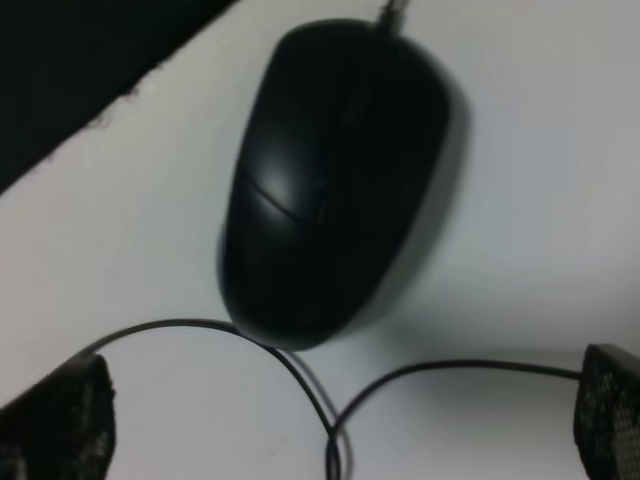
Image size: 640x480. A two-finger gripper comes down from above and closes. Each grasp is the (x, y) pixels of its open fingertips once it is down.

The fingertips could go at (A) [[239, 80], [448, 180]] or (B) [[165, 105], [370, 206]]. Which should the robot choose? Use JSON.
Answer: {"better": "A", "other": "finger_hits_object"}

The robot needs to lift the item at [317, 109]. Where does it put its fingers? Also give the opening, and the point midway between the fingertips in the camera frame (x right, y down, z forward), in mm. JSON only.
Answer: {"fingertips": [[210, 153], [440, 229]], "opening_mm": 81, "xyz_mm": [1, -16, 205]}

